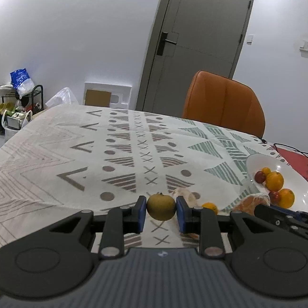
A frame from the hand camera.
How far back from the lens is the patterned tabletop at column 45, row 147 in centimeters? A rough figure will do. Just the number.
27
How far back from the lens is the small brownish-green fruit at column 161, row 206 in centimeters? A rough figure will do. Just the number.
13
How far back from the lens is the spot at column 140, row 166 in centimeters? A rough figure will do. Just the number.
27
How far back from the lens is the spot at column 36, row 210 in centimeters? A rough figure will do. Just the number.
17
